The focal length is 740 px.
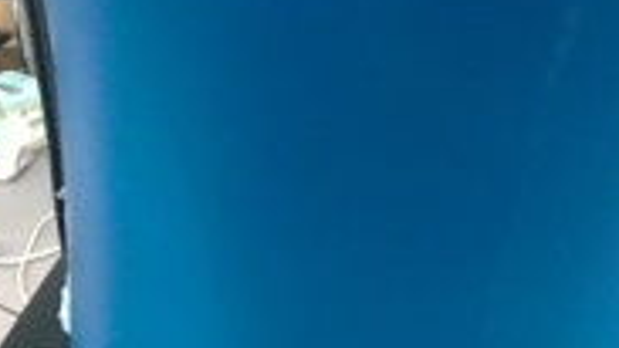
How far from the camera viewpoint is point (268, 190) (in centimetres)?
4.6

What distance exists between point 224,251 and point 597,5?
0.026m

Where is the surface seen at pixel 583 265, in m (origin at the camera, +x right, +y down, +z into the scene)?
(0.017, 0.006, 0.048)

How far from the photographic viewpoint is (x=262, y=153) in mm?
45

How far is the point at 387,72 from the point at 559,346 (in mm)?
22

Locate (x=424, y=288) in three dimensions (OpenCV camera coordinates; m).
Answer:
(0.007, 0.007, 0.047)

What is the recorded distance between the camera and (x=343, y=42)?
42 mm

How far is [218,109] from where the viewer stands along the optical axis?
0.148 feet

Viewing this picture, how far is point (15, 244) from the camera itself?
1.747 meters

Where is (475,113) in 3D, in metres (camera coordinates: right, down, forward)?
(0.009, -0.003, 0.044)

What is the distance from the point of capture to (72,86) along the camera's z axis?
0.051 m

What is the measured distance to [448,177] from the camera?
45mm

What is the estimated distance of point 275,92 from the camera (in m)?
0.044

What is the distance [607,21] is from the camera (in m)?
0.043

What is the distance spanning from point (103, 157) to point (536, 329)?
0.103ft
